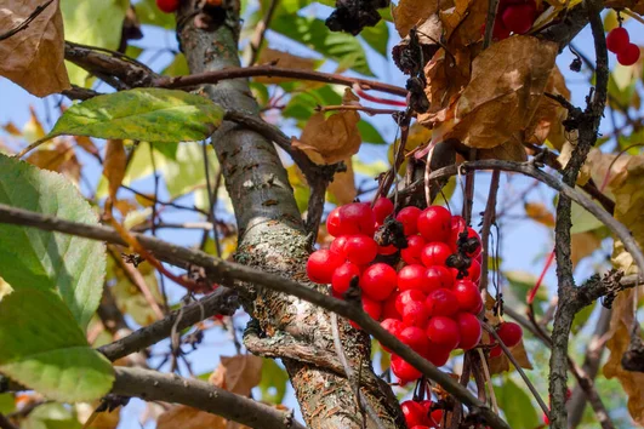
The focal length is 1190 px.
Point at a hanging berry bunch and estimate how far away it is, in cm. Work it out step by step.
Pixel: (406, 274)
Edges: (336, 209), (479, 339)
Size in the image = sqrt((479 - 336)^2 + (339 - 209)^2) = 193 px
Actual size: about 4.6 cm
Depth = focal length * actual size / size in the image = 1190 * 4.6 / 193 = 28.4 cm
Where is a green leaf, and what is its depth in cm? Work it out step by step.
Pixel: (142, 116)
Edges: (58, 119), (223, 114)
Size in the image = sqrt((223 - 58)^2 + (119 - 114)^2) = 165 px
Actual size: about 4.3 cm
Depth = focal length * actual size / size in the image = 1190 * 4.3 / 165 = 31.0 cm
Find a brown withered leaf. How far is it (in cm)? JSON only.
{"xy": [630, 381], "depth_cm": 37.8}
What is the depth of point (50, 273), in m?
0.27
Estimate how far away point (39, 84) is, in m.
0.32
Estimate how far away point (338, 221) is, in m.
0.29
